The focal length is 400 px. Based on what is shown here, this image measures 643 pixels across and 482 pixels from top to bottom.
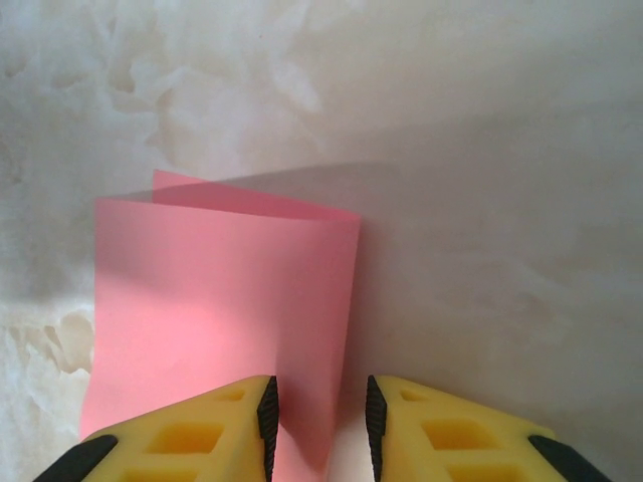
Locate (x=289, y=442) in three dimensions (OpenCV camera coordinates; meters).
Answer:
(-0.009, 0.053, 0.106)

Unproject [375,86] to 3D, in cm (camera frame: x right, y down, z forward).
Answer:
(1.2, -3.5, 8.6)

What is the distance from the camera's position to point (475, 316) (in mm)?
81

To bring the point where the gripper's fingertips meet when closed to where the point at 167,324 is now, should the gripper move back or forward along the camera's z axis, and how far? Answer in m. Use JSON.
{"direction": "forward", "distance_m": 0.036}

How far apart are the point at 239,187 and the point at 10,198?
138 millimetres

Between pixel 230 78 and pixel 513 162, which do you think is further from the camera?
pixel 230 78

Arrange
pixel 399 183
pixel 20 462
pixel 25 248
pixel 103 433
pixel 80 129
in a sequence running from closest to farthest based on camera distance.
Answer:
pixel 103 433, pixel 399 183, pixel 80 129, pixel 25 248, pixel 20 462

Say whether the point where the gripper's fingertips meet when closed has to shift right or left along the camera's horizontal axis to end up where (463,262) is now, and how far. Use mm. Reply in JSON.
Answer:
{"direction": "right", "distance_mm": 29}

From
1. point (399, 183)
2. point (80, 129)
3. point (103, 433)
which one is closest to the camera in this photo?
point (103, 433)

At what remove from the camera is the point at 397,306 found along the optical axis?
90 millimetres

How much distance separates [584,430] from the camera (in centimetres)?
7.4

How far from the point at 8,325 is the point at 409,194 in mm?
213

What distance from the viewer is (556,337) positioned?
74 millimetres

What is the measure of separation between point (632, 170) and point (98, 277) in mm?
161

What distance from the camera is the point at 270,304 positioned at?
105 mm

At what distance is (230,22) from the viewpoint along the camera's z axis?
104mm

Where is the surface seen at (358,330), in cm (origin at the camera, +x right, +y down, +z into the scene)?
(0.9, 2.1, 9.5)

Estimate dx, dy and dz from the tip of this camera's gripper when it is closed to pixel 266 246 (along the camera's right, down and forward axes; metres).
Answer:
(-0.015, -0.035, 0.011)

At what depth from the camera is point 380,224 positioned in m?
0.089

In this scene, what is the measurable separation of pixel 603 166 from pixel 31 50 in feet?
0.640

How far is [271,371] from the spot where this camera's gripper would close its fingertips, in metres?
0.020

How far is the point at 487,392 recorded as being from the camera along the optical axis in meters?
0.082

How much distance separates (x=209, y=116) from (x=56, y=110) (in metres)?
0.082

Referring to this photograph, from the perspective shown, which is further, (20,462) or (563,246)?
(20,462)

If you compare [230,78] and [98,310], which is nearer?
[230,78]

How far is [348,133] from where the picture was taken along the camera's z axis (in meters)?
0.091
